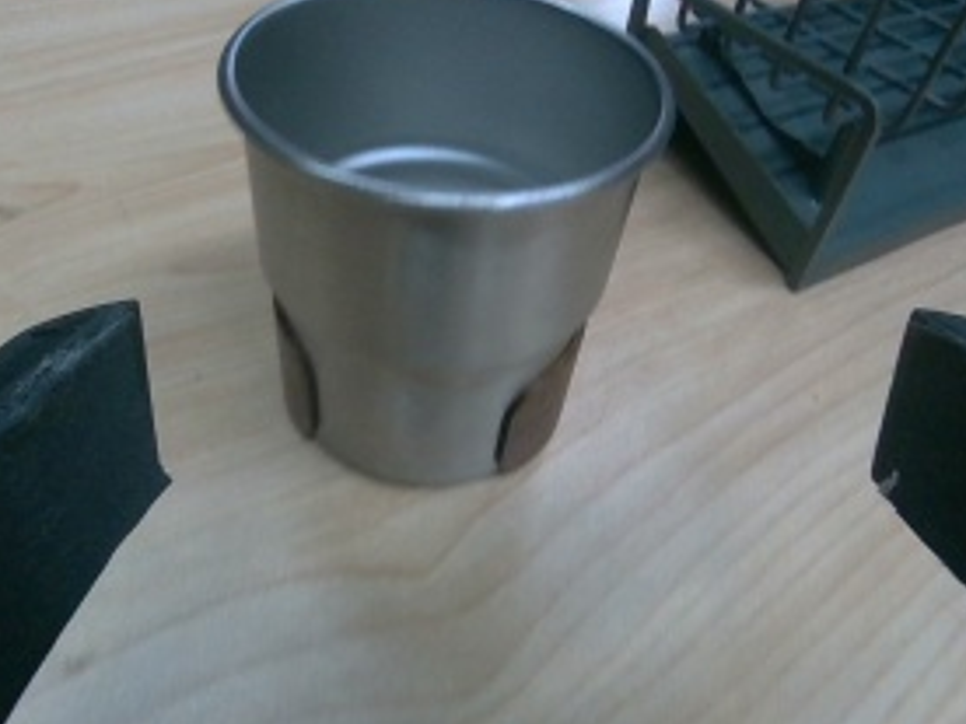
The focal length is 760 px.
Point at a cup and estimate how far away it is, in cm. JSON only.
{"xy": [453, 110], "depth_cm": 17.9}
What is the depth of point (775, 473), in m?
0.179
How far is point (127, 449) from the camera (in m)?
0.081
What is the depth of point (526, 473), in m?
0.175
